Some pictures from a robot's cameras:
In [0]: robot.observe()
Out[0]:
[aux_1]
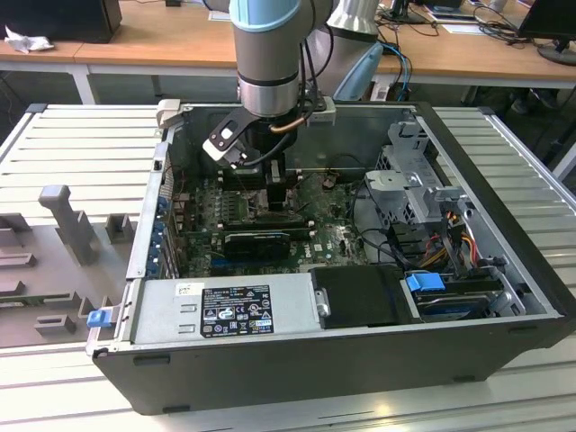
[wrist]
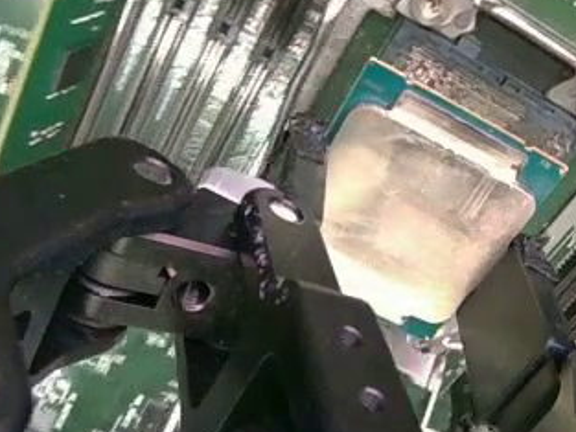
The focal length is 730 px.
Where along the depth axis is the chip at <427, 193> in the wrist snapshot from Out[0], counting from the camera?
Approximately 14.1 cm
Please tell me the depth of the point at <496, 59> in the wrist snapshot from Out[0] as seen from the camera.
Approximately 15.6 cm
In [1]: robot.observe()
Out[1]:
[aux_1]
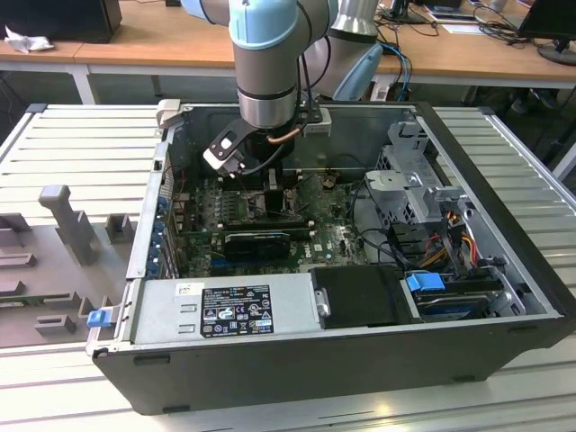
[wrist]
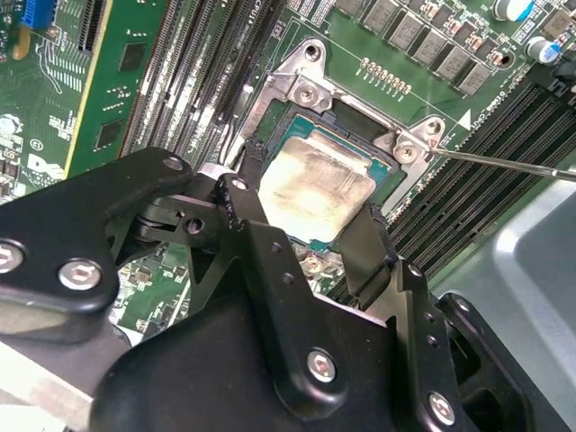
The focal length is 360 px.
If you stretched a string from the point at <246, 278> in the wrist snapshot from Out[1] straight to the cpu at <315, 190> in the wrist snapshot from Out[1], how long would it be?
Approximately 7.4 cm
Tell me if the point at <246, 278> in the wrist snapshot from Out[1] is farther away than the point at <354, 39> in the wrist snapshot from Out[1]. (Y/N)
N
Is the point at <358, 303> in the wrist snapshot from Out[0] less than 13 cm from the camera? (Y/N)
Y
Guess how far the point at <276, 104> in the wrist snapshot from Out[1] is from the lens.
Approximately 13.6 cm
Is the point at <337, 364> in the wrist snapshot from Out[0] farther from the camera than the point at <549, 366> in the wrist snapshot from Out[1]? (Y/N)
N
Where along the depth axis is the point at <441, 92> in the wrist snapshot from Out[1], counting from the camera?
Approximately 13.2 cm
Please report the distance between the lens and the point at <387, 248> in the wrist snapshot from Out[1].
Approximately 12.8 cm
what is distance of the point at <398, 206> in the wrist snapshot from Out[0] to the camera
Approximately 14.3 cm
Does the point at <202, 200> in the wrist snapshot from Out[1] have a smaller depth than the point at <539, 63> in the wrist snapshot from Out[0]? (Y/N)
Y
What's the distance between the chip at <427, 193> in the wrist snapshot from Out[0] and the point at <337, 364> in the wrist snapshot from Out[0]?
Approximately 6.8 cm
